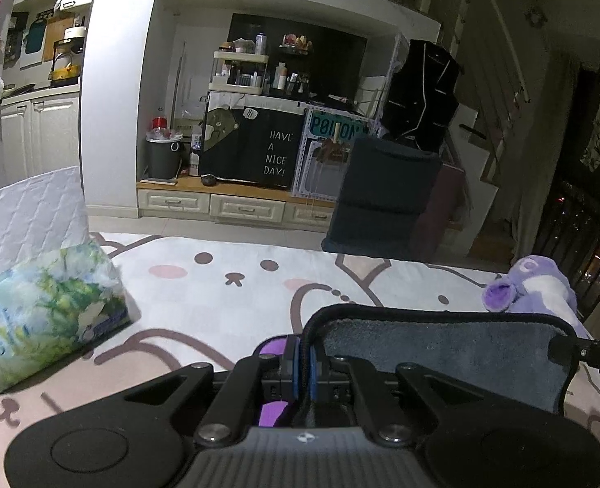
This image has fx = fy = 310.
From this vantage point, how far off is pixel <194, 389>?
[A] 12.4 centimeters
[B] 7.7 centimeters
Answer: B
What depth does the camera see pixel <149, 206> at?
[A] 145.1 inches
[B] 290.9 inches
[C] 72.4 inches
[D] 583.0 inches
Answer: C
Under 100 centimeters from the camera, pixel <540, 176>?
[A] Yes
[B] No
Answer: B
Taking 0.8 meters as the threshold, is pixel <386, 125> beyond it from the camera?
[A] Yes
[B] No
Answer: A
